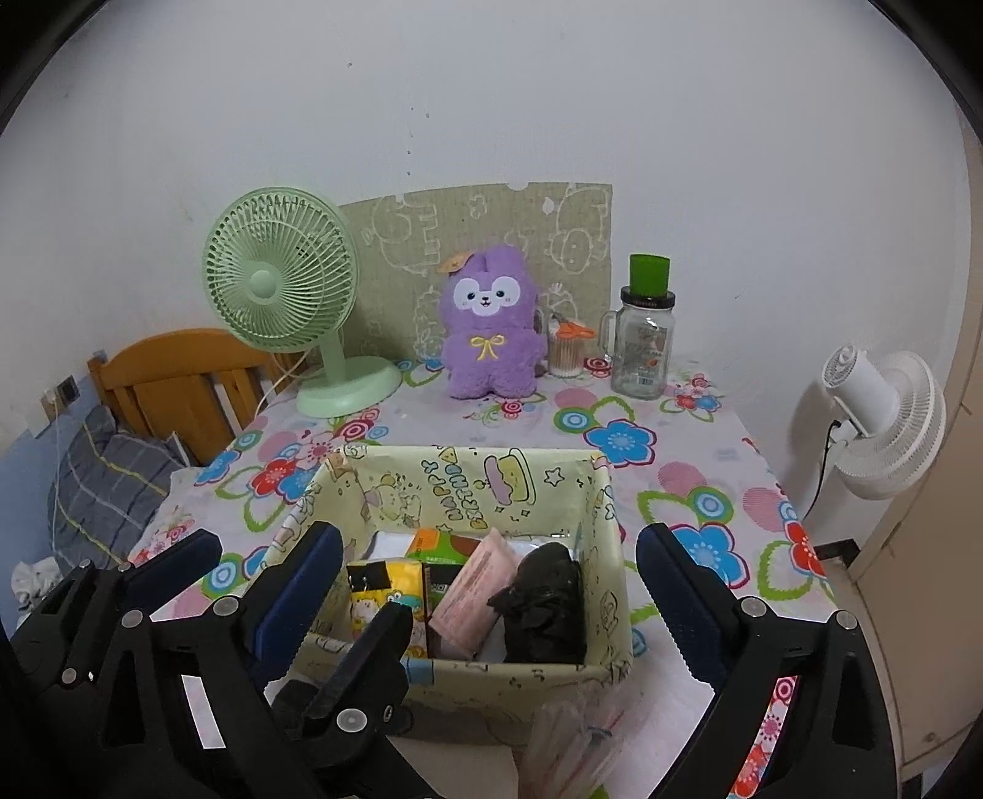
Prompt: Using top-left origin pixel coordinates, which of the pink pack near (473, 584) or the purple plush toy has the minimum vertical coordinate?
Response: The purple plush toy

Prompt: If the photo is flipped horizontally, on which side of the green-and-orange packet near (443, 544) would the green desk fan appear: left or right?
Response: Right

Prompt: If the green desk fan is the target, which direction of camera turn would correct the aim, left or right?
Response: Left

